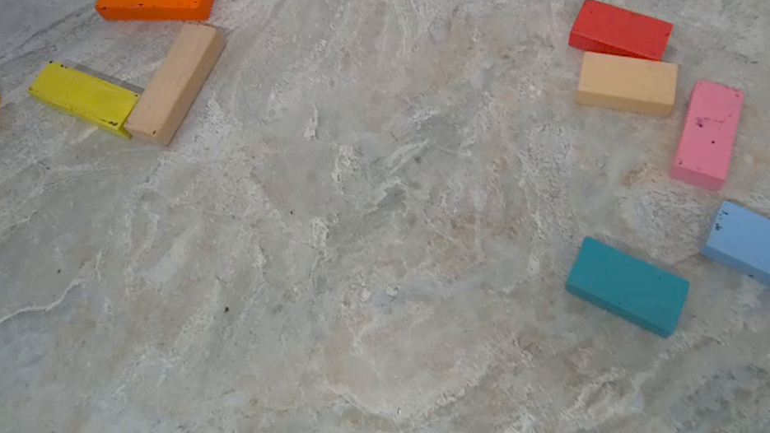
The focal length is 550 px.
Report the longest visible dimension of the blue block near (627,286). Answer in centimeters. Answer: Approx. 6.0 centimeters.
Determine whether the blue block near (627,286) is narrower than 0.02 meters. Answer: Nope.
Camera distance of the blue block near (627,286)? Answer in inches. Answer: Approx. 12.0 inches.
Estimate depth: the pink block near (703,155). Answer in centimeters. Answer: Approx. 32.8 centimeters.
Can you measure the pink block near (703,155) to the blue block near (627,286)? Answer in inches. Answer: Approx. 3.6 inches.
